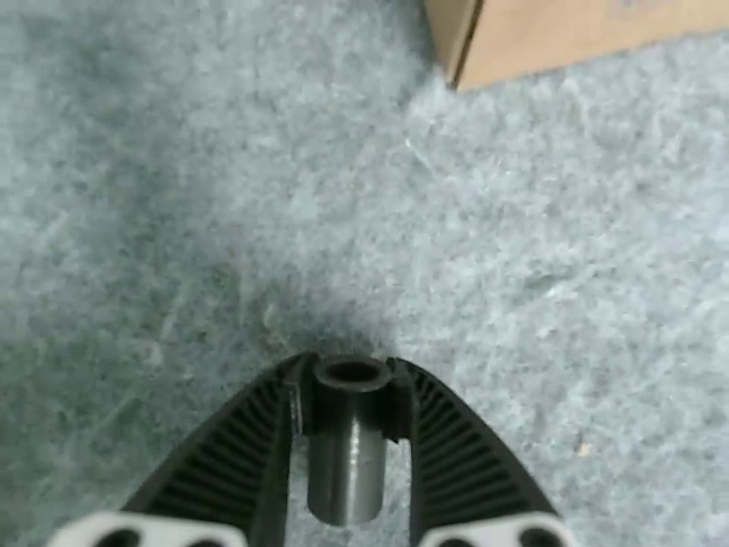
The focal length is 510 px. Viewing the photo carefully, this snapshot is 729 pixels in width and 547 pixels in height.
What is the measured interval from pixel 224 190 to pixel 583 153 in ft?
0.318

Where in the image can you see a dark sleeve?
[347,443]

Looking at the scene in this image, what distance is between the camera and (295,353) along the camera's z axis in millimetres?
131

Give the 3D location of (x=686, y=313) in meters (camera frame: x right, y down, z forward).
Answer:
(0.079, 0.010, 0.133)

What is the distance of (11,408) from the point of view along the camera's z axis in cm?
12.9

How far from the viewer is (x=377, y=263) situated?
0.134 meters

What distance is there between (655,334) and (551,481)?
1.80 inches

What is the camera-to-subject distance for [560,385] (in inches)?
5.11

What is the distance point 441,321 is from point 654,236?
61 mm

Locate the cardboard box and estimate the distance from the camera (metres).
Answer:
[546,34], 0.123 metres

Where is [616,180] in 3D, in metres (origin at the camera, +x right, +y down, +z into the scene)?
(0.064, -0.025, 0.138)

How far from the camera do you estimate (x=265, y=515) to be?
82 millimetres

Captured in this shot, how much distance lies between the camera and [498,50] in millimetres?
125

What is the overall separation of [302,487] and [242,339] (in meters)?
0.039

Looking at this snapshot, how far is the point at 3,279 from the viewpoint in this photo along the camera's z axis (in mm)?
134

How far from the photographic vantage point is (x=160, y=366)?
13.0 centimetres
